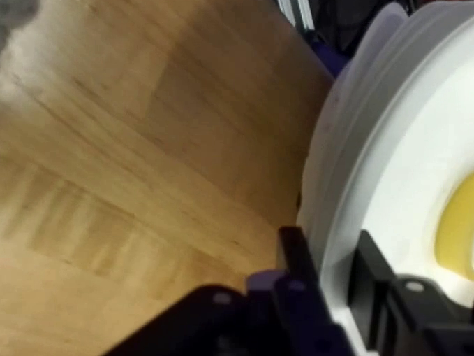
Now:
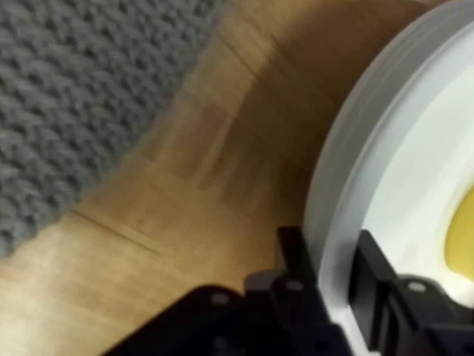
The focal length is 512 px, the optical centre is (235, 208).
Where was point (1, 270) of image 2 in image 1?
out of view
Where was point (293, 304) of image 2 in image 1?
on the gripper
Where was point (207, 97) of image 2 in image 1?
[4, 144]
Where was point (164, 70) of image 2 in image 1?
out of view
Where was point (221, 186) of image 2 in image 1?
[30, 233]
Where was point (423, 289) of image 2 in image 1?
on the gripper
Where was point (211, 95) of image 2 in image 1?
[9, 142]
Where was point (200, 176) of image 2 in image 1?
[4, 225]
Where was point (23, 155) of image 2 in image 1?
out of view
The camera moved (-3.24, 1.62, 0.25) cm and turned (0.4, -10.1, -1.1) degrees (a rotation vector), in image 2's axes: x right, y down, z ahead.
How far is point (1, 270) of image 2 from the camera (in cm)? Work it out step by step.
Match in image 1: out of view, so can't triangulate
Estimated depth ≈ 15.0 cm
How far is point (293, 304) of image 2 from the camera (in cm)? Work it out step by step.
Match in image 1: it moves with the camera, so can't triangulate
Estimated depth ≈ 11.8 cm
